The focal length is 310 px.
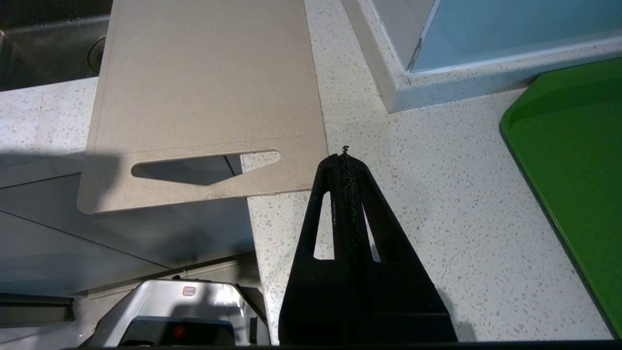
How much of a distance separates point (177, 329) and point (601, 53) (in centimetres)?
92.1

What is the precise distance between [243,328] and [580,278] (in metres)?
0.701

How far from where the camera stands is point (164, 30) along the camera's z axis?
1.268 feet

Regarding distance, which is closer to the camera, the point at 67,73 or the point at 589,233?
the point at 589,233

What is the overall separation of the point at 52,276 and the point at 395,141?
83.7cm

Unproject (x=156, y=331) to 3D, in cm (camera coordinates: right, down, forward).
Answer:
(-37.8, 37.3, 76.1)

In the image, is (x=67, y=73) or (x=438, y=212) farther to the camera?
(x=67, y=73)

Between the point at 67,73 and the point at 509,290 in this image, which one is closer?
the point at 509,290

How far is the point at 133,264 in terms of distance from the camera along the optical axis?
2.606ft

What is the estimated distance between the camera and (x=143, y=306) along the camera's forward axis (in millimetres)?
779

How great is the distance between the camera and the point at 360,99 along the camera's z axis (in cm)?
35.5

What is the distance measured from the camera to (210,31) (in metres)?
0.387

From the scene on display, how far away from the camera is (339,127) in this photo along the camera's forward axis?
34.0 centimetres

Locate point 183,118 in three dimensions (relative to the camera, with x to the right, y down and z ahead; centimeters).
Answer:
(-13.8, -6.4, 33.7)

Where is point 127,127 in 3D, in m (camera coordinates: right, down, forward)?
(-0.195, -0.054, 0.330)

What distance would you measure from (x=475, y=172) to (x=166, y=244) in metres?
0.653

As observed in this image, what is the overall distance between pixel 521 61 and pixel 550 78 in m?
0.042

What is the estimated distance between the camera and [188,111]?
340 millimetres

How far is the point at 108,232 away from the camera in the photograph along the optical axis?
56.9 centimetres

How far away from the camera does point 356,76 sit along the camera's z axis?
1.209 ft

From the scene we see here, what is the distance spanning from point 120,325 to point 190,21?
0.727 m
